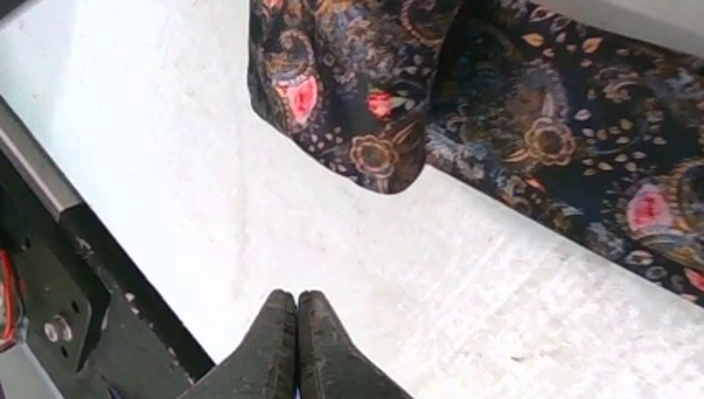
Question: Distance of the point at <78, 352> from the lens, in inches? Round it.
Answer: 13 inches

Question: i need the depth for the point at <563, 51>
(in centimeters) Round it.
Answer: 13 centimeters

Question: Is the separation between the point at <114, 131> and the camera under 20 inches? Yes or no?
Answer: Yes

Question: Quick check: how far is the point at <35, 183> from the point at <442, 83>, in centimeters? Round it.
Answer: 22 centimeters

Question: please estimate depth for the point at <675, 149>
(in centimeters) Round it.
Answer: 13 centimeters

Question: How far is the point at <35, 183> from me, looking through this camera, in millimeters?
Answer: 300 millimeters

